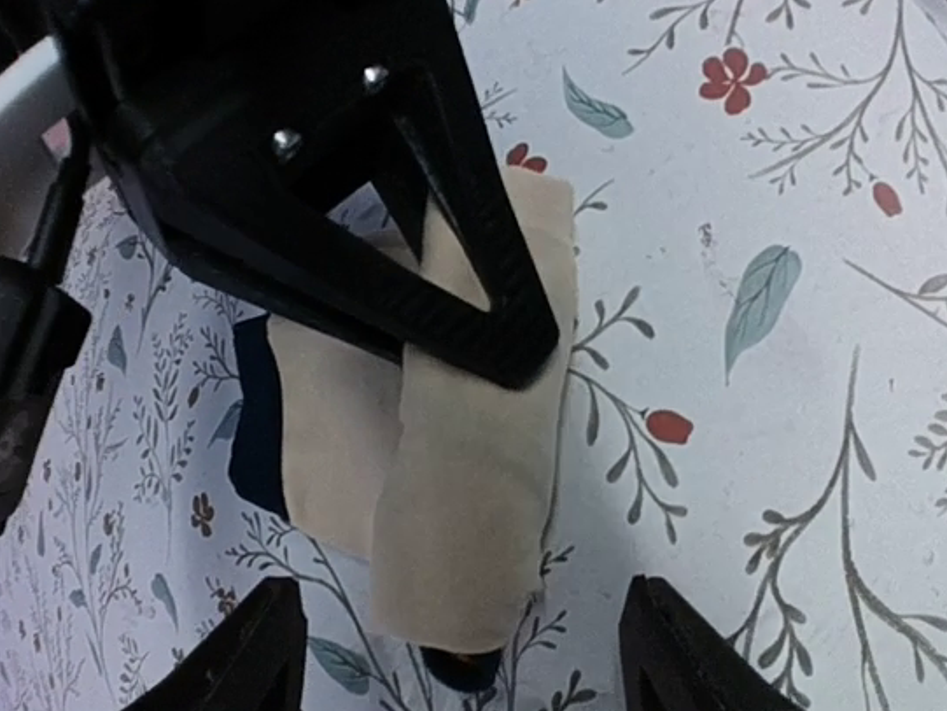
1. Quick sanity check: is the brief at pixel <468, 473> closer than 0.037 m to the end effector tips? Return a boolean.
True
